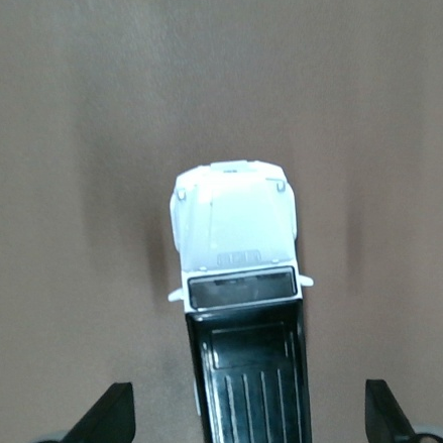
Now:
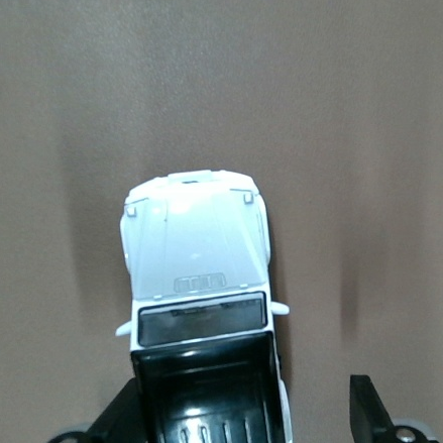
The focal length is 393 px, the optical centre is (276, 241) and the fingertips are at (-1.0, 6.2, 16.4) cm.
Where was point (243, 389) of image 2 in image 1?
[277, 345]
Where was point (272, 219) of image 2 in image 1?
[295, 203]
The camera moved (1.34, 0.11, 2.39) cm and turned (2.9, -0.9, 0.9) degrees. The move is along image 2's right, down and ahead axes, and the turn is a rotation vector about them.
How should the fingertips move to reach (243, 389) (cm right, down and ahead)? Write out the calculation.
Match in image 1: (277, 345)
Lens distortion: small
Without the rotation = (277, 345) rotated by (-2.9, 0.9, -0.9) degrees = (285, 367)
Shift in x = 285 - 243 = 42 px
Pixels from centre = 285 - 276 = 9 px
Depth = (focal length × move right - pixels from centre × move ahead) / shift = (393 × 1.34 - 9 × 2.39) / 42 = (526.62 - 21.51) / 42 = 505.11 / 42 = 12.0 cm
Right of the camera = (x - centre x) × depth / focal length = (243 - 276) × 12.0 / 393 = -1.0 cm
Down from the camera = (y - centre y) × depth / focal length = (389 - 241) × 12.0 / 393 = 4.5 cm
Offset = (right, down, depth) - fingertips = (-1.0, 4.5, 12.0) - (-1.0, 6.2, 16.4) = (0.0, -1.7, -4.4) cm
If I closed now, would that point be between the fingertips? no
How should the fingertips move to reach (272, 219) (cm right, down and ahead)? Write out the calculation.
Match in image 1: (295, 203)
Lens distortion: small
Without the rotation = (295, 203) rotated by (-2.9, 0.9, -0.9) degrees = (301, 223)
Shift in x = 301 - 272 = 29 px
Pixels from centre = 301 - 276 = 25 px
Depth = (focal length × move right - pixels from centre × move ahead) / shift = (393 × 1.34 - 25 × 2.39) / 29 = (526.62 - 59.75) / 29 = 466.87 / 29 = 16.1 cm
Right of the camera = (x - centre x) × depth / focal length = (272 - 276) × 16.1 / 393 = -0.2 cm
Down from the camera = (y - centre y) × depth / focal length = (219 - 241) × 16.1 / 393 = -0.9 cm
Offset = (right, down, depth) - fingertips = (-0.2, -0.9, 16.1) - (-1.0, 6.2, 16.4) = (0.8, -7.1, -0.3) cm
If I closed now, would that point be between the fingertips? no
